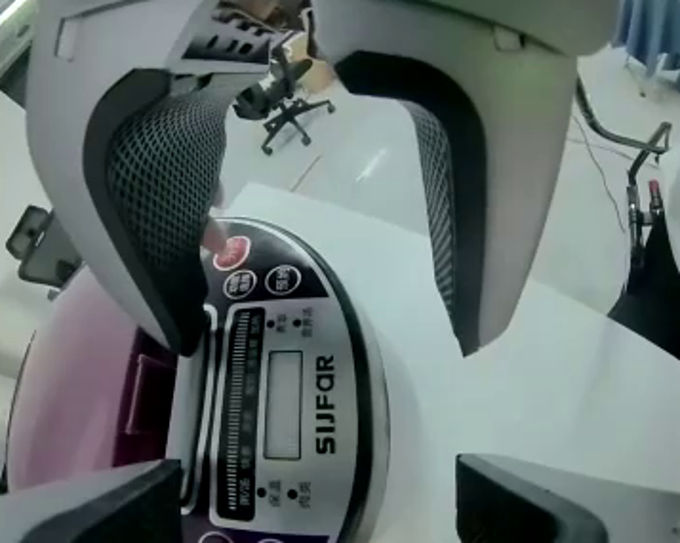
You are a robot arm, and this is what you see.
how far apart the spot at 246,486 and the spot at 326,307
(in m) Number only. 0.073
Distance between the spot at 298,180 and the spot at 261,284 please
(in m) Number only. 1.882
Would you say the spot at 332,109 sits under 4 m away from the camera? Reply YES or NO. YES.
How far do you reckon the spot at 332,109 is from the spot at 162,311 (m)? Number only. 2.457
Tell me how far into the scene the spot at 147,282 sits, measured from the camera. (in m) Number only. 0.091
